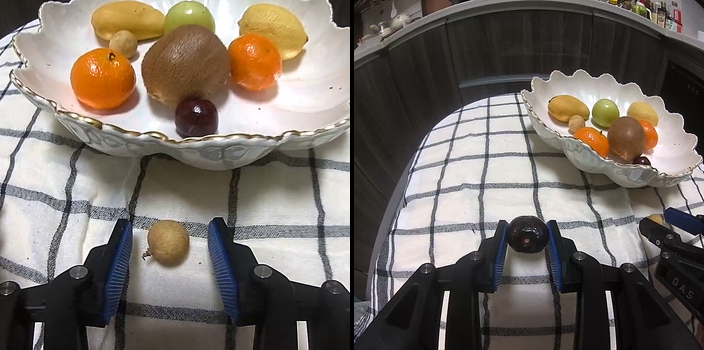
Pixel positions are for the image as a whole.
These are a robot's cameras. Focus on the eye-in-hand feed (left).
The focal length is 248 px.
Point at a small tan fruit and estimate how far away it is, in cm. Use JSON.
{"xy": [123, 43], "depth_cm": 19.9}
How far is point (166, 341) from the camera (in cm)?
10.4
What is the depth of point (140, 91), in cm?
19.3
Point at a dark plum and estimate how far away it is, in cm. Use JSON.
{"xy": [196, 116], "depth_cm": 14.8}
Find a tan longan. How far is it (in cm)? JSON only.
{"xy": [168, 242], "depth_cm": 12.0}
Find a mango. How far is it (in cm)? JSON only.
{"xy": [125, 18], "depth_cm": 20.7}
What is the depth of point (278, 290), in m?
0.066
